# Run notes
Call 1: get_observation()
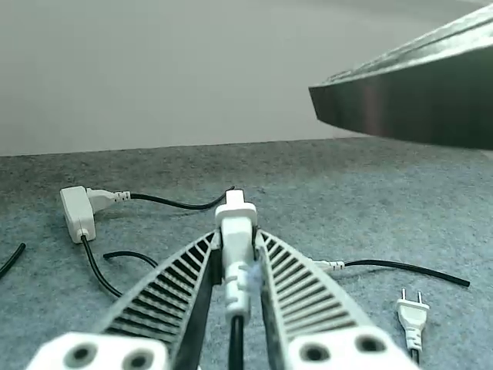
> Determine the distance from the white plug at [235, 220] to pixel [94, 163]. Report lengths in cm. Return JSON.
{"value_cm": 38.8}
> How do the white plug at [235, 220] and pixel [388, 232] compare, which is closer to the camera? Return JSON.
{"value": "white plug at [235, 220]"}
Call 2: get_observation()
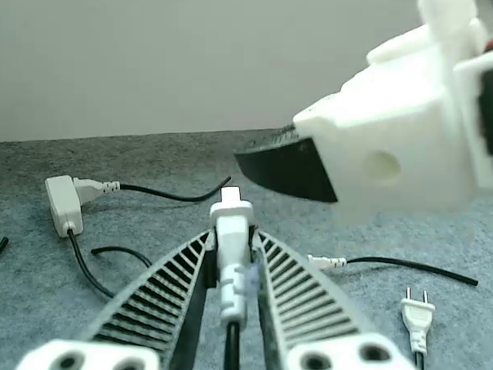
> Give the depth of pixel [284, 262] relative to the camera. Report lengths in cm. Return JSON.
{"value_cm": 10.9}
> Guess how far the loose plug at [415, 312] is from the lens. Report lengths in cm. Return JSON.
{"value_cm": 28.8}
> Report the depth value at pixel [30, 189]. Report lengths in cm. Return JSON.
{"value_cm": 40.8}
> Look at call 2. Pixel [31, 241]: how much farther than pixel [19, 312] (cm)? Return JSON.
{"value_cm": 6.9}
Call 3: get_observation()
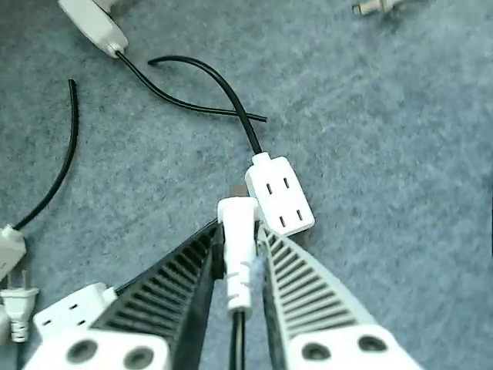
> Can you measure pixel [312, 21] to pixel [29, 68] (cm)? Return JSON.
{"value_cm": 25.6}
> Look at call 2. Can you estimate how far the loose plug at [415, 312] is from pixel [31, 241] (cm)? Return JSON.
{"value_cm": 33.6}
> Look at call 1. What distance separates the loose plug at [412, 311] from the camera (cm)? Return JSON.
{"value_cm": 28.6}
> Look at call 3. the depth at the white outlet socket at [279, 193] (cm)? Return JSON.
{"value_cm": 23.4}
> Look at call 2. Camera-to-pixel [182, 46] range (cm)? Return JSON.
{"value_cm": 43.5}
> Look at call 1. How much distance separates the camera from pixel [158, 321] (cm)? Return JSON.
{"value_cm": 8.6}
